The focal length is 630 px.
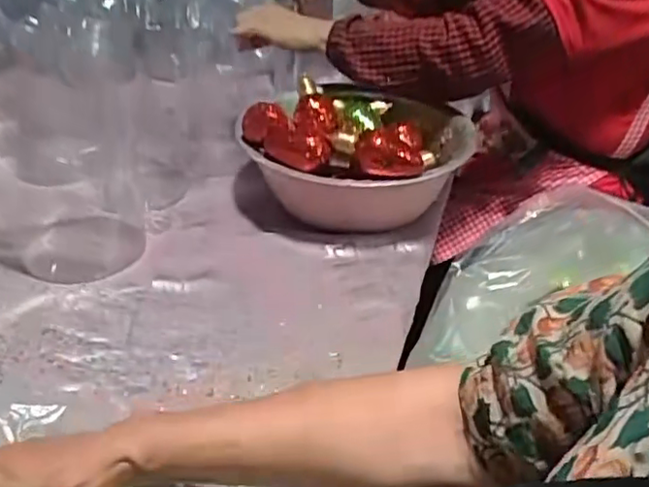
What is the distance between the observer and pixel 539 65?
79.6 cm

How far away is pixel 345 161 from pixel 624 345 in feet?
1.528

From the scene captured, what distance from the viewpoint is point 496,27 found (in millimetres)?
761

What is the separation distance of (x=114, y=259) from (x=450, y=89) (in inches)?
18.54

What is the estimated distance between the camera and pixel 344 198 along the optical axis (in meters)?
0.684

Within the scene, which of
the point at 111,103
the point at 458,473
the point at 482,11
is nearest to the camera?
the point at 458,473

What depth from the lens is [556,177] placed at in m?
0.948

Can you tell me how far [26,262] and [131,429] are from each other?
1.255 ft

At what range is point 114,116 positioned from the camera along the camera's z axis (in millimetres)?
886

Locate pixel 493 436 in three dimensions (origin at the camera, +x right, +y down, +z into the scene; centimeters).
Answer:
(8.8, 10.0, 32.2)

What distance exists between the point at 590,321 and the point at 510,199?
0.728 meters

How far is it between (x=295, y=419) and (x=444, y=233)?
68.0 centimetres

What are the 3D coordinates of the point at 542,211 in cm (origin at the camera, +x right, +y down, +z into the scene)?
(28.2, -4.1, 79.8)

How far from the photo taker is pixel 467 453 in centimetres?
34.8

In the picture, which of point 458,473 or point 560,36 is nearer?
point 458,473

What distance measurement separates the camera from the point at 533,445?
0.988ft

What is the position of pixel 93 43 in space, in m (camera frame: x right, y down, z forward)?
(-0.406, -0.353, 1.133)

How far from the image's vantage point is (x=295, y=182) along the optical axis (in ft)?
2.272

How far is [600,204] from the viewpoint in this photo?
33.00 inches

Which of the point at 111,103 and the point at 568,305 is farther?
the point at 111,103

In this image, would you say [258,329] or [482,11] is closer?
[258,329]

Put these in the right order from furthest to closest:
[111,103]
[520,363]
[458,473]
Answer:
[111,103] > [458,473] > [520,363]

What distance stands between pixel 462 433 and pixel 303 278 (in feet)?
1.163
